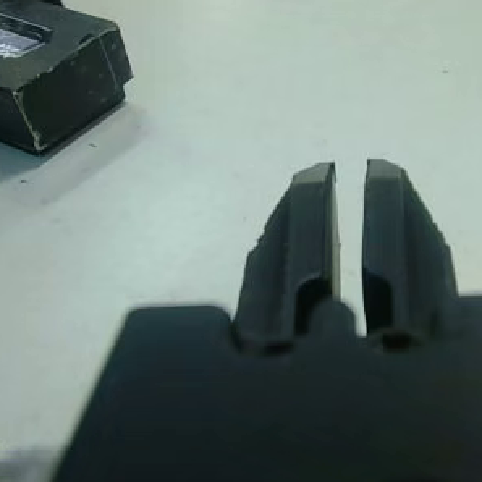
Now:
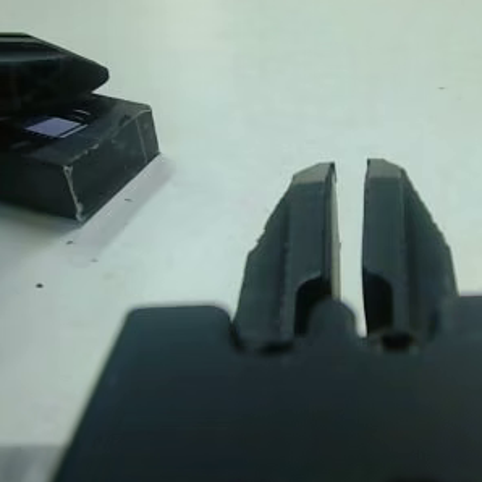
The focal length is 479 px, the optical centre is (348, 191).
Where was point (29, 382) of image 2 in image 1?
out of view
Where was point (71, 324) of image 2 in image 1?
[10, 266]
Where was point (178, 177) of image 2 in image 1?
[151, 128]
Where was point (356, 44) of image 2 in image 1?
[365, 16]
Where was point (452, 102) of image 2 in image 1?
[455, 87]
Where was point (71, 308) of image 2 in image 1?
[13, 249]
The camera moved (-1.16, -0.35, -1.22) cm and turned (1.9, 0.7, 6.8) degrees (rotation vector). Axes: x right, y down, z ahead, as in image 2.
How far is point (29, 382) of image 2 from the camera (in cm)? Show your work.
Match in image 1: out of view, so can't triangulate
Depth by eye ≈ 14.1 cm
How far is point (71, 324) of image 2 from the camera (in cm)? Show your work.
Match in image 1: (10, 266)
Lens distortion: small
Corrected for the turn = (10, 266) rotated by (-1.9, -0.7, -6.8) degrees = (11, 324)
Shift in x = 11 - 71 = -60 px
Pixels from centre = 11 - 348 = -337 px
Depth = (focal length * move right - pixels from centre * move ahead) / shift = (479 * (-1.16) - (-337) * (-1.22)) / (-60) = (-555.64 - 411.14) / (-60) = -966.78 / (-60) = 16.1 cm
